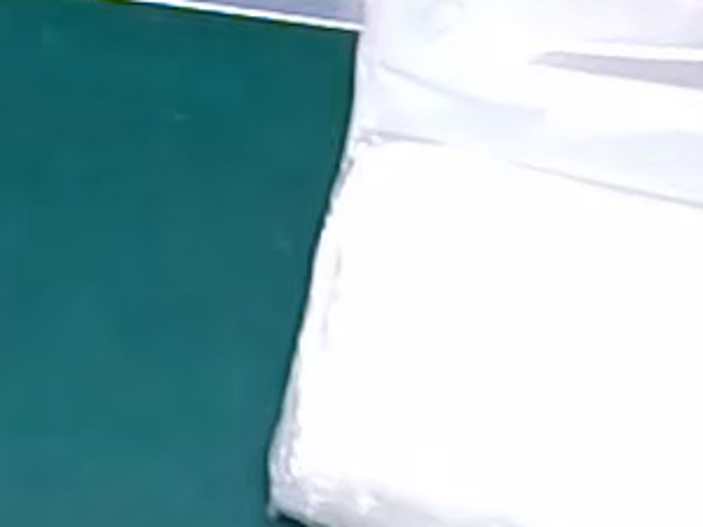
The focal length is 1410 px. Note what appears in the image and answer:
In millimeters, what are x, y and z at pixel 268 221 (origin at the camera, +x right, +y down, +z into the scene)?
(-24, -12, 406)

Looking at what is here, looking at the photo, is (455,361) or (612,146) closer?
(455,361)

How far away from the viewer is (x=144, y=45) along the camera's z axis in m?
0.448

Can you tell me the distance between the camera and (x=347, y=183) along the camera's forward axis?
401 mm

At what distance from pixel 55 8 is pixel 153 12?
0.034m

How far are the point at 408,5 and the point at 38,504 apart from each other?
0.199m

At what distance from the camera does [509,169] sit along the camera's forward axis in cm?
41.8

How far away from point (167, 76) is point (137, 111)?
0.018 m

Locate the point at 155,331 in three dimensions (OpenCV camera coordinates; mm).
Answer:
(-53, 18, 383)

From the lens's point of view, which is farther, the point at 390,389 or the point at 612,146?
the point at 612,146

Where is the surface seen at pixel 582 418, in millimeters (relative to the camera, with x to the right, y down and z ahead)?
(59, 40, 381)

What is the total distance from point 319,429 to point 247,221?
0.246ft

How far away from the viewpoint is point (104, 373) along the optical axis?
1.228 ft

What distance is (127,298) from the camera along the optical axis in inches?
15.30

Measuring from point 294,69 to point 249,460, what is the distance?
0.135 meters

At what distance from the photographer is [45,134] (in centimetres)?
42.2

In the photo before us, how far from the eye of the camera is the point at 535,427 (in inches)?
14.87

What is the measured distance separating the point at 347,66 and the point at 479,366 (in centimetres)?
11.0

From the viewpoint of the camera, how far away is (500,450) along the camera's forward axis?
14.61 inches

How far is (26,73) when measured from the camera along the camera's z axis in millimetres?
438
